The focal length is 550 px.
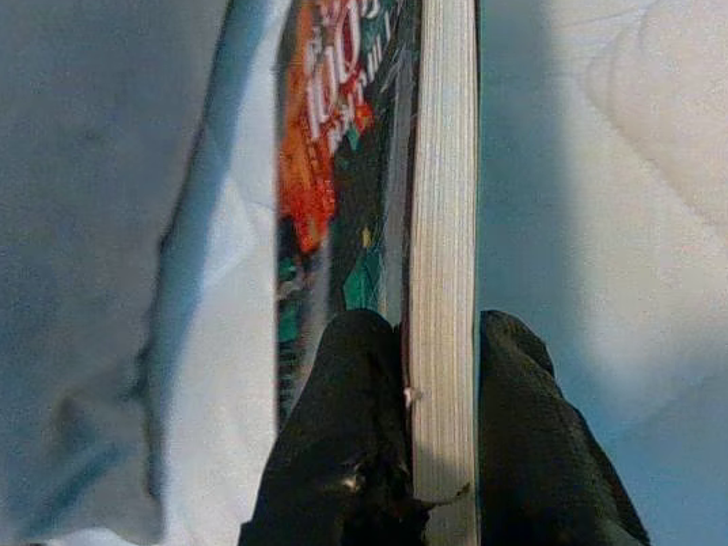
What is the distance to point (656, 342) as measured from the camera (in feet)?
0.444

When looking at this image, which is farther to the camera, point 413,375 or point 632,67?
point 632,67

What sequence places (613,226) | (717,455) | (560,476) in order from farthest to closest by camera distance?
(613,226), (717,455), (560,476)

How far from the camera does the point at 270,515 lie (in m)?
0.060

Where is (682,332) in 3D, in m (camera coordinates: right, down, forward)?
(0.078, 0.015, 0.133)

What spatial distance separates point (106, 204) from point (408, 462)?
0.641ft

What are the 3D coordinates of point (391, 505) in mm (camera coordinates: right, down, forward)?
(3, 26, 61)

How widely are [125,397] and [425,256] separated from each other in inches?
8.36

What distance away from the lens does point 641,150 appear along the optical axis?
150 mm

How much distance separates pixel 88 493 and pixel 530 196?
20.9 cm

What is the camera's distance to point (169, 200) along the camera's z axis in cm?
25.2

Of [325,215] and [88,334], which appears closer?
[325,215]

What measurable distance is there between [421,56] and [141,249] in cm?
18.8

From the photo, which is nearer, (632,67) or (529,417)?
(529,417)

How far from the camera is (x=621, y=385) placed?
0.138 metres

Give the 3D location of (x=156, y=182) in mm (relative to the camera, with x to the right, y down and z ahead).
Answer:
(-91, -39, 244)

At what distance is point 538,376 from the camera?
0.235 feet

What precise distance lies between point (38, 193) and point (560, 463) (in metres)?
0.204

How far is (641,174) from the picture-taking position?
148 millimetres

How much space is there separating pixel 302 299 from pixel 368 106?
0.078 metres

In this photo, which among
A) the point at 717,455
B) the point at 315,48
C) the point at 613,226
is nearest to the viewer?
the point at 717,455

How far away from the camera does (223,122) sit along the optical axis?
25.9 cm

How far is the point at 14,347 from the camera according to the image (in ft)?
0.648
